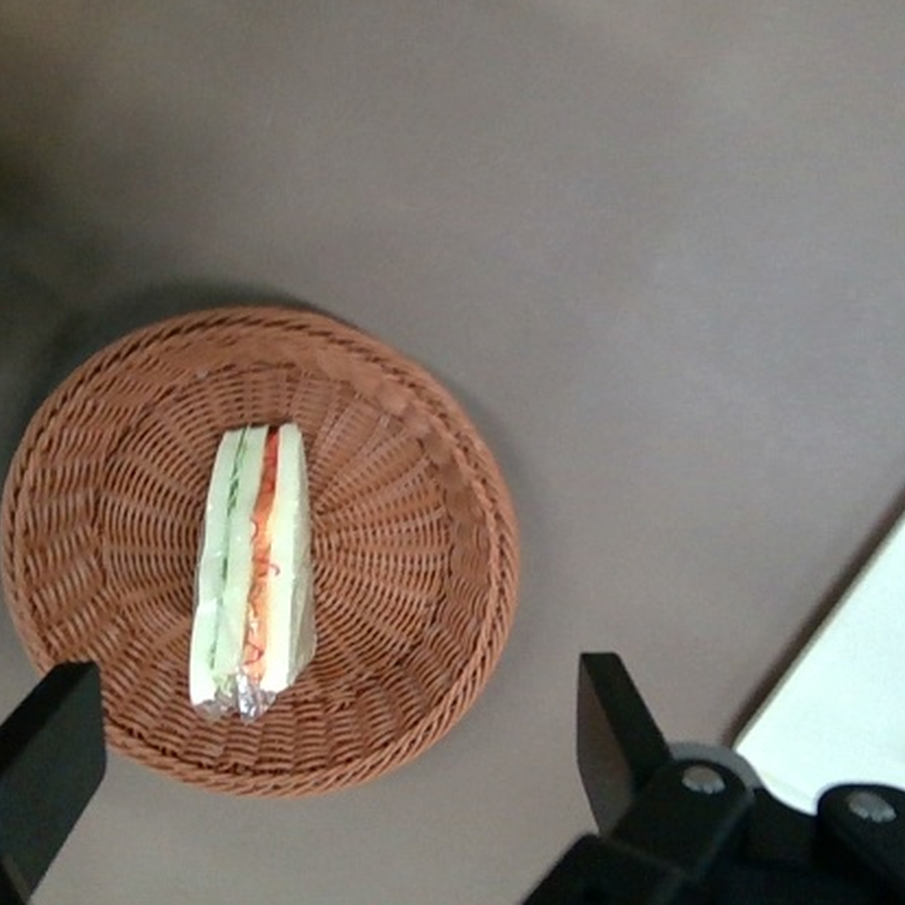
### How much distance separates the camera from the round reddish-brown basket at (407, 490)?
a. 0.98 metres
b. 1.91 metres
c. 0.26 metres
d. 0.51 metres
d. 0.51 metres

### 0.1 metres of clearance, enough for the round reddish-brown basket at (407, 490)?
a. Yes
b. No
b. No

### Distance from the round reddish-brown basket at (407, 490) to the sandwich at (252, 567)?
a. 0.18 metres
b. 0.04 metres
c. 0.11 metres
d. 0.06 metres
c. 0.11 metres

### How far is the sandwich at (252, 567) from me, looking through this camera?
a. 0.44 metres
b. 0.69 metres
a. 0.44 metres

